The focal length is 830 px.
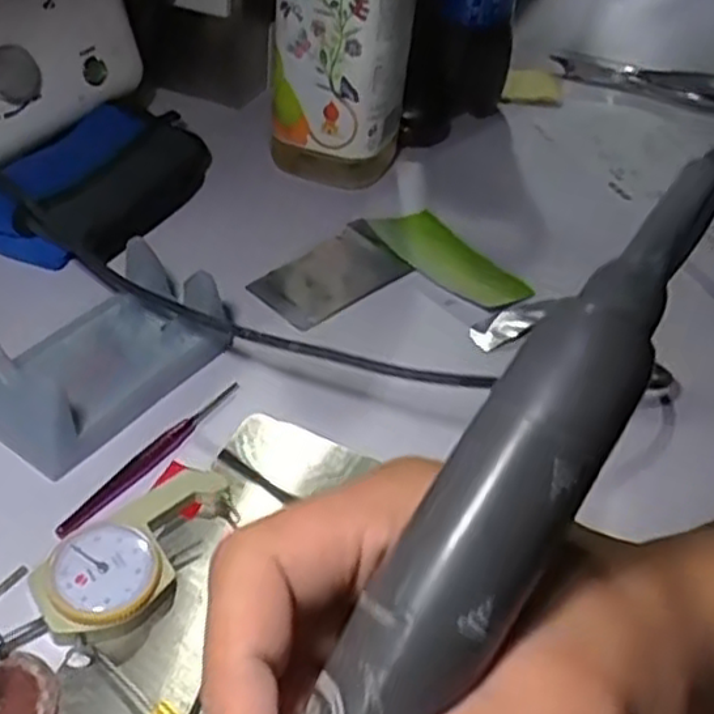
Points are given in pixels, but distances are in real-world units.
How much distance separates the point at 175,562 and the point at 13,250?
212mm

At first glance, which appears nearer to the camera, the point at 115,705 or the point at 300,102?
the point at 115,705

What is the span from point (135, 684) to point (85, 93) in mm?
365

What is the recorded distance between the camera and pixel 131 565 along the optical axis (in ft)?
0.943

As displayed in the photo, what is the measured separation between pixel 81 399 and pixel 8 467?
0.039 meters

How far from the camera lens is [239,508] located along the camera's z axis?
32.1cm

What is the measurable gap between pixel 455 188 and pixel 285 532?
1.272ft

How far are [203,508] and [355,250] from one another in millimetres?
190

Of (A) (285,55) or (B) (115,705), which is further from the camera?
(A) (285,55)

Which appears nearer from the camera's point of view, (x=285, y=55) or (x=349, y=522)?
(x=349, y=522)

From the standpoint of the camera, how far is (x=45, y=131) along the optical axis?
481 mm

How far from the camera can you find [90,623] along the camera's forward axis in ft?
0.896

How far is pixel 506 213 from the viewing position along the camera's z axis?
527 millimetres

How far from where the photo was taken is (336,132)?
1.597 ft

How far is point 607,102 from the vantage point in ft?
2.254

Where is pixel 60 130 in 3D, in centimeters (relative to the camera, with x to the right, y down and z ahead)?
(-18.2, -13.9, 48.9)

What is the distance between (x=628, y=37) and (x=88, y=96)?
75.9 centimetres

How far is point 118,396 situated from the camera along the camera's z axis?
35.1cm

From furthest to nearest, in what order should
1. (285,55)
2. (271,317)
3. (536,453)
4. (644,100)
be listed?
1. (644,100)
2. (285,55)
3. (271,317)
4. (536,453)

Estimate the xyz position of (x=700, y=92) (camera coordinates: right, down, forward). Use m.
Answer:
(0.284, -0.220, 0.697)

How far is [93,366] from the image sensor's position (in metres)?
0.359

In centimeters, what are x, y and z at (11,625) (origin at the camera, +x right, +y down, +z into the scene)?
(-11.4, 8.8, 27.7)

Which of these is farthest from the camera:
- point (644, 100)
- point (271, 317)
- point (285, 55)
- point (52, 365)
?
point (644, 100)
